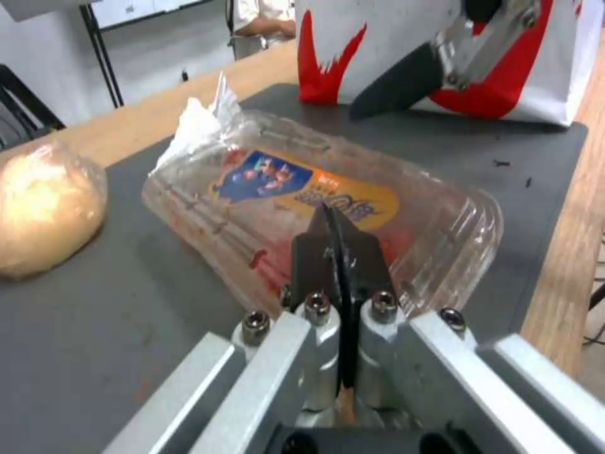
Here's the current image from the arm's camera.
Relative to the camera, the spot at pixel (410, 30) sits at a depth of 27.2 centimeters.
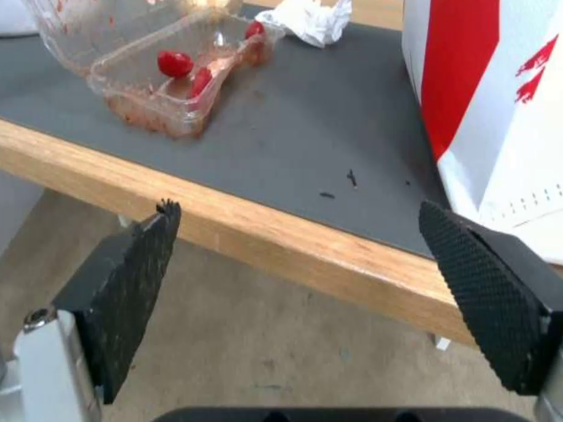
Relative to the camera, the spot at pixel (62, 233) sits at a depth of 120.5 centimeters.
